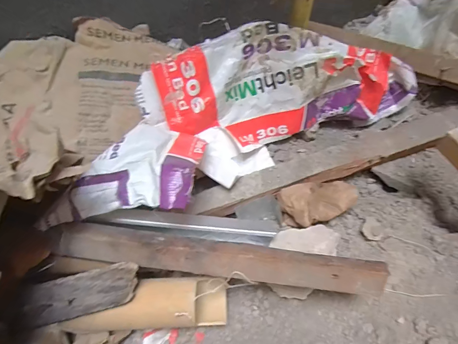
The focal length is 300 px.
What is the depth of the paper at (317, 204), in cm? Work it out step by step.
Endpoints: (282, 211), (357, 190)
Physical size ≈ 13.9 cm
Apparent size = √((357 − 282)² + (211 − 190)²) = 78 px
Depth = focal length × physical size / apparent size = 300 × 13.9 / 78 = 53.5 cm
